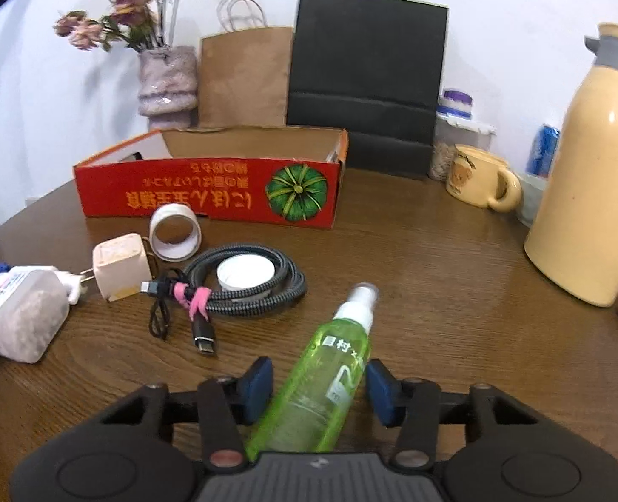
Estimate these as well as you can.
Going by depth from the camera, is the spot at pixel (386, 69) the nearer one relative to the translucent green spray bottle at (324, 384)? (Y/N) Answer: N
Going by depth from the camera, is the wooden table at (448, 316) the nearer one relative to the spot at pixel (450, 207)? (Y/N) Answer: Y
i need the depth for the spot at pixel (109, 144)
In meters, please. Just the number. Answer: 0.732
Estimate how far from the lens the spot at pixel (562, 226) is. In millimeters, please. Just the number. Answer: 242
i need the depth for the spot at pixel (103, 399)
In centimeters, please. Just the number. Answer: 13.2
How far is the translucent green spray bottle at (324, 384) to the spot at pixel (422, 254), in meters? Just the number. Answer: 0.204
